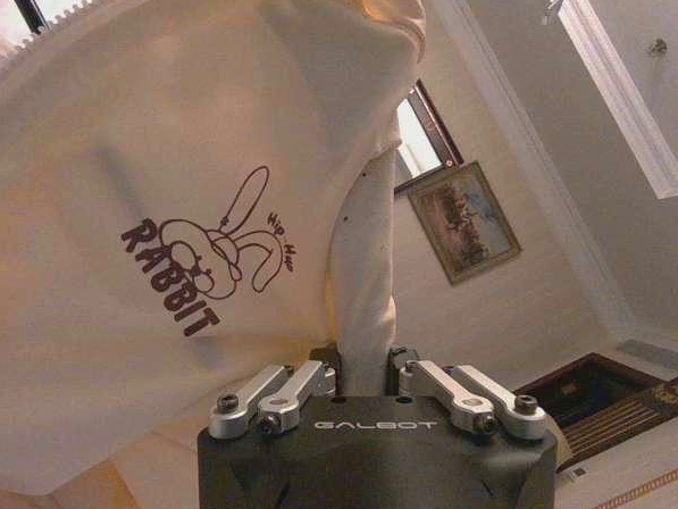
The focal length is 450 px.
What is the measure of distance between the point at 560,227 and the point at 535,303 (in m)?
0.64

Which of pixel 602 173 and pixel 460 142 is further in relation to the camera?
pixel 460 142

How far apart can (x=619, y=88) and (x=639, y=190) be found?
626mm

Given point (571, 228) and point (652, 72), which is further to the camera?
point (571, 228)

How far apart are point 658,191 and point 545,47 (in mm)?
1158

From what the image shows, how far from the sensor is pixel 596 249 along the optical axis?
11.487ft

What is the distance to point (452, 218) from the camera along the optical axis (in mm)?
3591

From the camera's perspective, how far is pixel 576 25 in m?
2.55

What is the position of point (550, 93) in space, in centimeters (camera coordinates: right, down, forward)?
(147.5, -112.4, 308.8)

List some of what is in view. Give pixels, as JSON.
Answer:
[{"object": "printed rabbit logo", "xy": [209, 258]}, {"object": "shirt", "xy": [186, 207]}]

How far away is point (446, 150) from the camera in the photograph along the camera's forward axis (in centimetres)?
354.2

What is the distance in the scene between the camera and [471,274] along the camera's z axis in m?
3.58

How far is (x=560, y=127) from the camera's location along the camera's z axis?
317.1 centimetres

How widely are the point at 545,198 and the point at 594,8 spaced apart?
1442mm

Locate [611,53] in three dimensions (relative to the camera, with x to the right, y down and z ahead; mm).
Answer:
(1543, -1136, 2497)

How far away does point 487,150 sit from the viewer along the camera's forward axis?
358.6 centimetres

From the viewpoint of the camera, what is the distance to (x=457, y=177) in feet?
11.78
